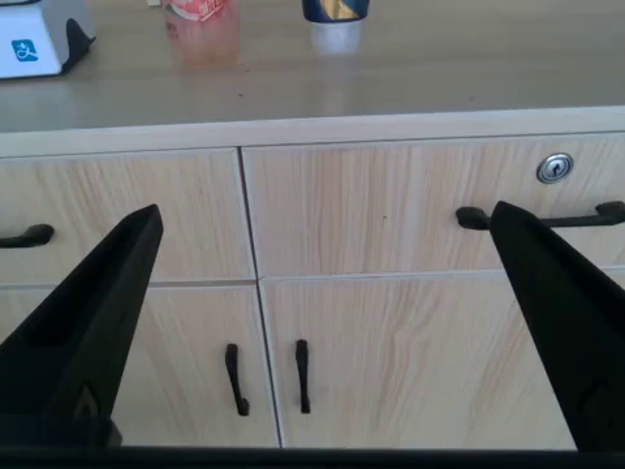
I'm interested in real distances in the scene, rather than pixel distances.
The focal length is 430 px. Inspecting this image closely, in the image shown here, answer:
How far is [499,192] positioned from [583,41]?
187 millimetres

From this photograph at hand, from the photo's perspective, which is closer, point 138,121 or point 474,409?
point 138,121

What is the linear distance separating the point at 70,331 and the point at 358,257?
299 mm

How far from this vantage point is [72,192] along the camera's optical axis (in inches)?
12.29

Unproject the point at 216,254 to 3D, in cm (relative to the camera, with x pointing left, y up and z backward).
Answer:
(8.0, -1.7, -35.7)

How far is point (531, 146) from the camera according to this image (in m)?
0.31

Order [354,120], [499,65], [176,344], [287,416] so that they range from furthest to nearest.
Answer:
1. [287,416]
2. [176,344]
3. [499,65]
4. [354,120]

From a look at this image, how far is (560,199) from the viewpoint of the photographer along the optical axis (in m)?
0.34

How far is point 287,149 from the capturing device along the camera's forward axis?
290mm

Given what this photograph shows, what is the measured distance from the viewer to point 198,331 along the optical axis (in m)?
0.43

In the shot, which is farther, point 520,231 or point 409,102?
point 409,102

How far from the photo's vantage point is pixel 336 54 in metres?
0.38

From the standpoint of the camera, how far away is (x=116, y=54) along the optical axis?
405mm

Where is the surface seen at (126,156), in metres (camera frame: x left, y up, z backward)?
(0.129, 0.054, -0.293)

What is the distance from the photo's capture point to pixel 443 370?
50.6cm

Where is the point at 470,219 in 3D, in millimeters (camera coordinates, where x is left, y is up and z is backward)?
(-121, 11, -332)

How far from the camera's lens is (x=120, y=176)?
0.30 m

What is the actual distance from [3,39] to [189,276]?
0.25 metres

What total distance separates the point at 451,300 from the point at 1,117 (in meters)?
0.41

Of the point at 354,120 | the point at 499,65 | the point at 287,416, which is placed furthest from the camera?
the point at 287,416

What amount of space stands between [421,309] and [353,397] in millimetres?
181

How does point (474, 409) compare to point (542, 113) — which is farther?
point (474, 409)

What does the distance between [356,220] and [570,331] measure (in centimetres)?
25.1
